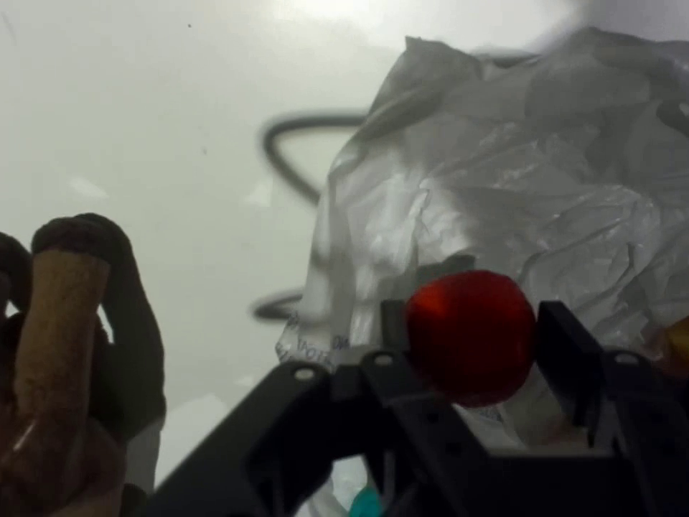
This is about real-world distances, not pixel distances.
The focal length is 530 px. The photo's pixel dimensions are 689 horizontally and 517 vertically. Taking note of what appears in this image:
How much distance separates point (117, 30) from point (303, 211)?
0.323 feet

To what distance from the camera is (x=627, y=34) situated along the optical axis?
6.66 inches

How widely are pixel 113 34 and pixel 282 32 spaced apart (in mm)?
67

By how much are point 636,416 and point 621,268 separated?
0.13 m

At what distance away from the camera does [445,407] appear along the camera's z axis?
3.86 inches

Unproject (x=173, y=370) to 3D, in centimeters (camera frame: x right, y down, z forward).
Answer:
(-8.6, 5.6, 27.1)

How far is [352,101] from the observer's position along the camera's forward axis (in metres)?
0.20

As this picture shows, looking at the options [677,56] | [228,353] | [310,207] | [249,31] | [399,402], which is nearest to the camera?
[399,402]

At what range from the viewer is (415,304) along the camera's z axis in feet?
0.54

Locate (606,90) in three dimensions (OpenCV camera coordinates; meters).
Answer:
(0.081, -0.052, 0.159)

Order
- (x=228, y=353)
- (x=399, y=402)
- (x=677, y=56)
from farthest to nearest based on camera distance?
(x=228, y=353)
(x=677, y=56)
(x=399, y=402)

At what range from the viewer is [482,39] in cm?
18.8

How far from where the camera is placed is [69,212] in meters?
0.24

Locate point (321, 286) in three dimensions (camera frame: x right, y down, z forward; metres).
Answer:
(-0.008, 0.010, 0.177)

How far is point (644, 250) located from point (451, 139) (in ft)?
0.31

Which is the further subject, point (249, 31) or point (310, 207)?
point (310, 207)

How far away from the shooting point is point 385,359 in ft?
0.41

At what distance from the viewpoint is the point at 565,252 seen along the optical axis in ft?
0.68

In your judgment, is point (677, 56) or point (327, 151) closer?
point (677, 56)

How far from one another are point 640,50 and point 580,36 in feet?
0.06

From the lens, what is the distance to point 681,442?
0.09 meters

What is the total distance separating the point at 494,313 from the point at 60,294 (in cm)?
16.8
